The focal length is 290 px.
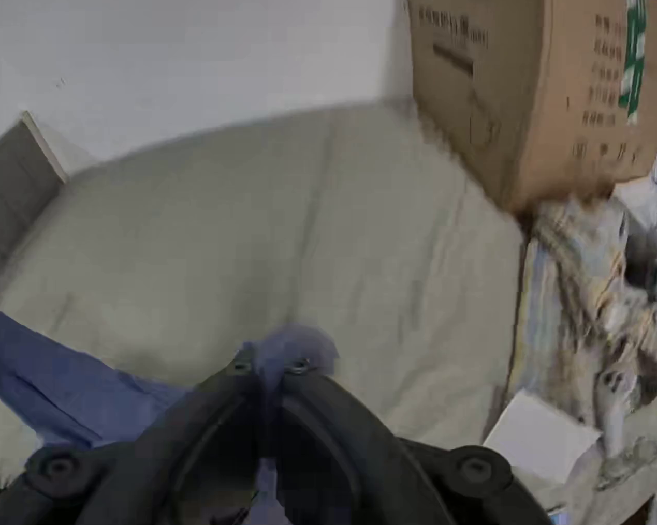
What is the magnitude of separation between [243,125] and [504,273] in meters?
0.865

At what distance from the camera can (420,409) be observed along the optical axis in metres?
0.337

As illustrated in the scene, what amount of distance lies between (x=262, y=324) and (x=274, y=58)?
793 millimetres

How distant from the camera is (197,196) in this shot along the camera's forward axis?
647mm

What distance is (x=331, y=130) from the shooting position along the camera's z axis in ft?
2.541

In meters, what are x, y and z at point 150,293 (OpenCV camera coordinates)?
(-0.324, 0.066, 0.475)

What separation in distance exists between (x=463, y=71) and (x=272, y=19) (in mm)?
560

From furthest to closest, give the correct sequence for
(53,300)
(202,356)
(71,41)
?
1. (71,41)
2. (53,300)
3. (202,356)

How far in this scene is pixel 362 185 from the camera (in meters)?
0.603

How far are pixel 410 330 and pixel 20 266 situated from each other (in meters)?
1.073

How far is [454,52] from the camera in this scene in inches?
20.86

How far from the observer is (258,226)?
556 mm

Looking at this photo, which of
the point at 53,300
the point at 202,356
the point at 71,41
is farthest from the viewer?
the point at 71,41

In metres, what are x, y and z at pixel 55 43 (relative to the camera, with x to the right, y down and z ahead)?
(-0.931, -0.768, 0.504)

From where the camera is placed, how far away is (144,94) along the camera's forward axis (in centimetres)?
76.4

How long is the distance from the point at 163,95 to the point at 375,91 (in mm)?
734

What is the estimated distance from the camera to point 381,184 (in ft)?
1.959

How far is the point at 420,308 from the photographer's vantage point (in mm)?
421

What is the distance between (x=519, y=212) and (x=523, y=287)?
0.594 feet

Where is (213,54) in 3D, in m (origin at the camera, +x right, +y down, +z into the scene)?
(-0.334, -0.648, 0.707)

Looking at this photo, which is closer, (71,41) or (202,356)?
(202,356)

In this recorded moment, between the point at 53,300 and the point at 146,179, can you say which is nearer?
the point at 53,300

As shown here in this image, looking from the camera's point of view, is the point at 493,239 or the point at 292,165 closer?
the point at 493,239
